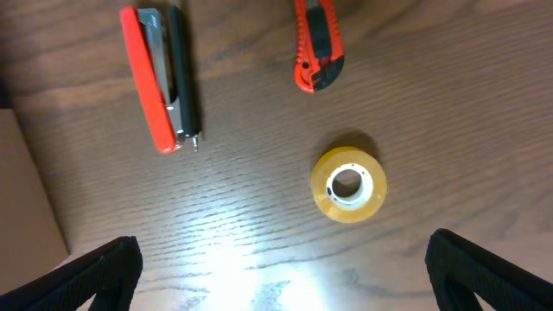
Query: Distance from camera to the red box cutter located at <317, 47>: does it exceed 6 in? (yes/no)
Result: yes
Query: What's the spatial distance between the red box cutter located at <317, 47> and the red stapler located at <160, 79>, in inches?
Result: My estimate is 4.5 in.
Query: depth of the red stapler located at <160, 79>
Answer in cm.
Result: It's 19.8 cm away.
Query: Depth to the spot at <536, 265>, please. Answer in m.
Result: I'd say 0.232 m.
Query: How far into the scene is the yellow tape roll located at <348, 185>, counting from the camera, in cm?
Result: Depth: 22.5 cm.
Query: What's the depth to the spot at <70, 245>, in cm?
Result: Looks like 24.4 cm.
